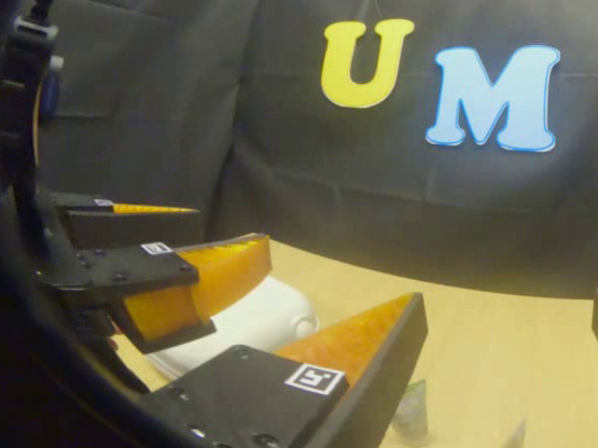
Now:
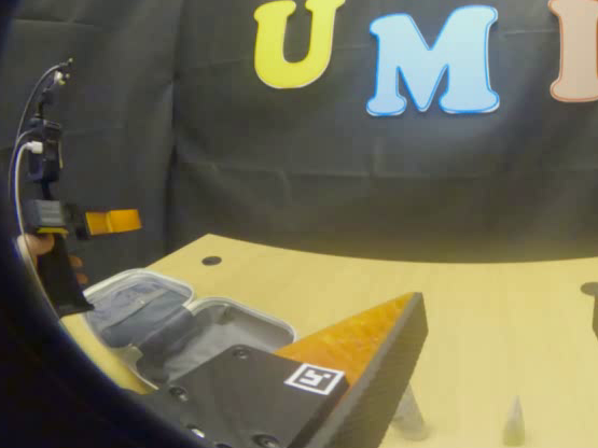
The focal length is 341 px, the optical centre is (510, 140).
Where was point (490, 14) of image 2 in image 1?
[553, 55]
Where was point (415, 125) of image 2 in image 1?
[471, 157]
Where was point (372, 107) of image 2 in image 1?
[431, 135]
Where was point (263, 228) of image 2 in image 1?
[308, 236]
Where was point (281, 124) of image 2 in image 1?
[341, 140]
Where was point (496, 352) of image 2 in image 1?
[513, 381]
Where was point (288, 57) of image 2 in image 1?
[354, 78]
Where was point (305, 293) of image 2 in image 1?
[340, 303]
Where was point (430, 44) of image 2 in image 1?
[492, 80]
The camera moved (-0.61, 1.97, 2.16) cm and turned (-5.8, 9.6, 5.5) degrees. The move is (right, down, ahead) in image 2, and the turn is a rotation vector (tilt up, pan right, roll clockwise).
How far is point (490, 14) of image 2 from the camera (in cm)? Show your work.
Match in image 1: (553, 55)
Lens distortion: too large to triangulate
Estimated depth ~ 76.5 cm
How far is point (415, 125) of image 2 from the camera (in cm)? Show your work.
Match in image 1: (471, 157)
Lens distortion: small
Corrected for the turn = (471, 157) rotated by (5.8, -9.6, -5.5) degrees = (412, 129)
Parallax in y = 129 - 125 = 4 px, too small to triangulate
Estimated depth ~ 77.6 cm
